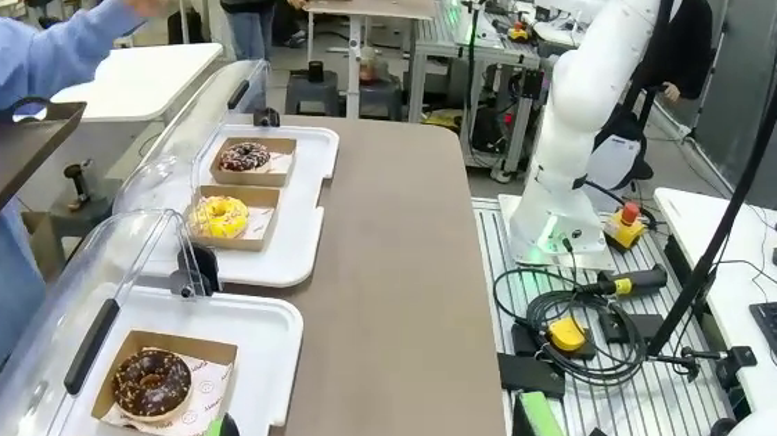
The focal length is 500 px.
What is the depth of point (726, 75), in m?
2.365
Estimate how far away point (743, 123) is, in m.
2.274
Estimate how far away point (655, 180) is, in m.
2.583
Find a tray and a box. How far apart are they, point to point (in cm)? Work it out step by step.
Tray: pixel (265, 328), depth: about 62.6 cm
Box: pixel (283, 148), depth: about 95.8 cm
Offset across the image: about 30.9 cm
Depth offset = 95.8 - 62.6 = 33.2 cm
Distance = sqrt(offset across the image^2 + depth offset^2) = sqrt(30.9^2 + 33.2^2) = 45.4 cm
